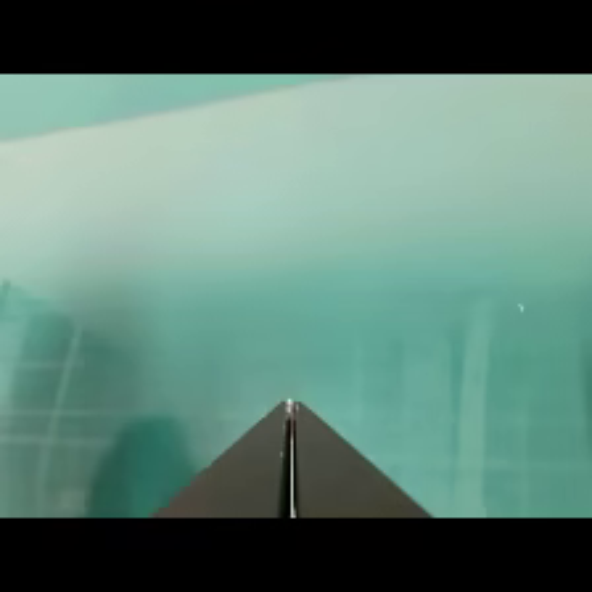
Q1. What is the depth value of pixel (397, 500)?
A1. ~4 inches.

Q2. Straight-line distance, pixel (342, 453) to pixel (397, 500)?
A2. ~1 inch.

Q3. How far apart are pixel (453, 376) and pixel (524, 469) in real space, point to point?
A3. ~3 inches.

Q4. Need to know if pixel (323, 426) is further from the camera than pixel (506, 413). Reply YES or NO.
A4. NO.

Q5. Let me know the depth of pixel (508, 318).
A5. ~18 inches.

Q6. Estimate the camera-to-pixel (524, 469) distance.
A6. ~16 inches.

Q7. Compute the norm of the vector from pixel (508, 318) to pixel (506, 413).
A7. ~3 inches.

